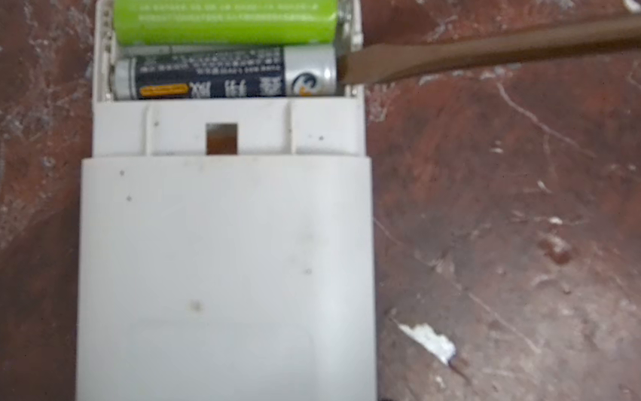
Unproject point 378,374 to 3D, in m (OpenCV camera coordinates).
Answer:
(0.010, 0.031, 0.107)

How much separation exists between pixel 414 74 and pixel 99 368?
0.079 m

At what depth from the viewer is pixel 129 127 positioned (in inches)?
3.49

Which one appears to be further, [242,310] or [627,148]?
[627,148]

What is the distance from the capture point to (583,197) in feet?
0.365

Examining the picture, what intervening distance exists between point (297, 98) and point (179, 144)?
0.023m

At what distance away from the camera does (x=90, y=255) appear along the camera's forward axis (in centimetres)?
8.7

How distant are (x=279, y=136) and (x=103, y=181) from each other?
0.107 feet

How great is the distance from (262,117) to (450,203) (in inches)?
1.69

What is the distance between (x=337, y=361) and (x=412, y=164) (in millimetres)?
41

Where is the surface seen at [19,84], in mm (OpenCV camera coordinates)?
(-66, -24, 100)

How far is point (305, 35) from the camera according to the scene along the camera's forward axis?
0.094 metres

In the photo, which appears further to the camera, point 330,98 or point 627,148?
point 627,148

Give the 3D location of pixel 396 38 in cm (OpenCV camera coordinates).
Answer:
(1.5, -3.2, 10.8)

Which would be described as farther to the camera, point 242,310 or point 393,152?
point 393,152

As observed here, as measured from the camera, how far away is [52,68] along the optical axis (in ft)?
0.331

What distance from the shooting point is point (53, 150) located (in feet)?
0.330

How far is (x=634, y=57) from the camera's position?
0.370ft

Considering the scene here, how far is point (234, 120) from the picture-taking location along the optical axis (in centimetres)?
9.0

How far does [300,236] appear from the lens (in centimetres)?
8.7

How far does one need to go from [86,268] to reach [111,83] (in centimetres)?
3.4
